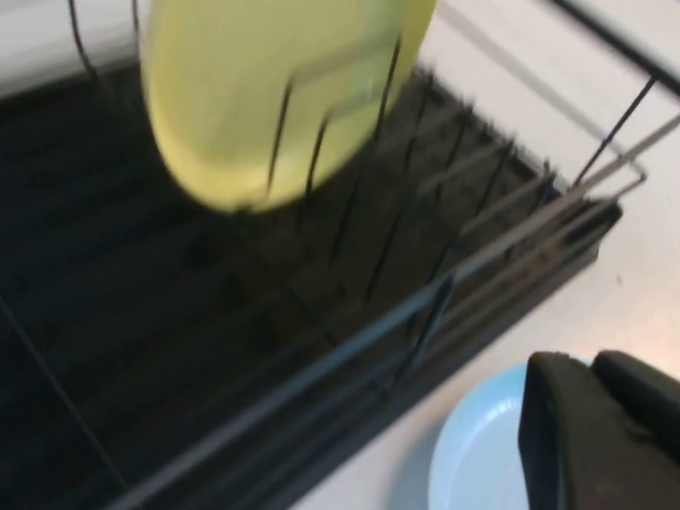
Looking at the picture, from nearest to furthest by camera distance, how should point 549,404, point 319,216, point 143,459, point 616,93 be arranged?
point 549,404, point 143,459, point 319,216, point 616,93

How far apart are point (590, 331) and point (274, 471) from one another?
0.206 metres

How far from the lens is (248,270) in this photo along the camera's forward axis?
0.360 meters

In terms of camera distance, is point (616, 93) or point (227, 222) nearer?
point (227, 222)

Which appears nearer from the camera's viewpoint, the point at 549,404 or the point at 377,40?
the point at 549,404

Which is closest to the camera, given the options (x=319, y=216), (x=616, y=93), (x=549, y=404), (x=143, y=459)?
(x=549, y=404)

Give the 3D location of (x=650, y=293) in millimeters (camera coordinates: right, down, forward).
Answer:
(191, 24, 409)

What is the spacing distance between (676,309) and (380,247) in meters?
0.184

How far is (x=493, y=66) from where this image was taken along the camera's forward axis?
0.546 m

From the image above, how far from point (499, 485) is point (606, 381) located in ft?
0.763

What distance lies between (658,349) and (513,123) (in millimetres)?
203

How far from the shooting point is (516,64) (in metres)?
0.552

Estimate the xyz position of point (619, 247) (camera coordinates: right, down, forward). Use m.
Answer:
(0.182, -0.005, 0.431)

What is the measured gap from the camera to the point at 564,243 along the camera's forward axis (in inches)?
15.87

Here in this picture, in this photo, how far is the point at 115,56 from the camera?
464mm

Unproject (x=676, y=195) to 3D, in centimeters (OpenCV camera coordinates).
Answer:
(23.7, -4.2, 46.8)

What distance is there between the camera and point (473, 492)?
313 mm

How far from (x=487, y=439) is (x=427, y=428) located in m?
0.030

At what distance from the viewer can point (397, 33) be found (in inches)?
13.08

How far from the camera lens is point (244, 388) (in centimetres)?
31.5

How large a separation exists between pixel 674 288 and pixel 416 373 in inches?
7.46

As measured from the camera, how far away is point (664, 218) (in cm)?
45.2
